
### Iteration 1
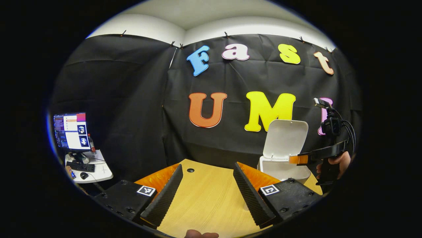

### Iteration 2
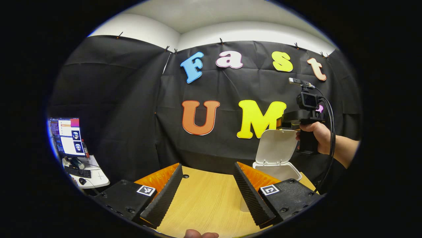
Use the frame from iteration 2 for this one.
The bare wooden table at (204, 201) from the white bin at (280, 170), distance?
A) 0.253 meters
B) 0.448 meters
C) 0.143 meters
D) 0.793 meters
B
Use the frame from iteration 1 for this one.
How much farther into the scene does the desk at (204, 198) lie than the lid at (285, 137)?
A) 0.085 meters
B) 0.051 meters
A
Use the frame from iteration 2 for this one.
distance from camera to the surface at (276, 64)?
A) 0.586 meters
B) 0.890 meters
A
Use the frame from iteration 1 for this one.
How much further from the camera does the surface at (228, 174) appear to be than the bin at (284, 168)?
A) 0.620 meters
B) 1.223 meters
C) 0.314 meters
C
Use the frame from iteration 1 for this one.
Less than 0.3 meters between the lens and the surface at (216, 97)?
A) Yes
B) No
B
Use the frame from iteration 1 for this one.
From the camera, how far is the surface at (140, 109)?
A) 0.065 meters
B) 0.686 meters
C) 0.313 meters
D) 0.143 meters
B
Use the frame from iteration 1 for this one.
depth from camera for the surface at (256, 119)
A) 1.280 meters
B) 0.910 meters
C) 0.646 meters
C
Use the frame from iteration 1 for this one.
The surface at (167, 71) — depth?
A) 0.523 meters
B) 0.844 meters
B
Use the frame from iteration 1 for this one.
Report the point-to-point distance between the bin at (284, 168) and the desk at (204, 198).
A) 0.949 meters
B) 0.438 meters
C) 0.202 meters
B
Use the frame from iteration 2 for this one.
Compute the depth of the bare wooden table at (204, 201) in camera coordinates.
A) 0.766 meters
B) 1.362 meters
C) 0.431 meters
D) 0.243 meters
C
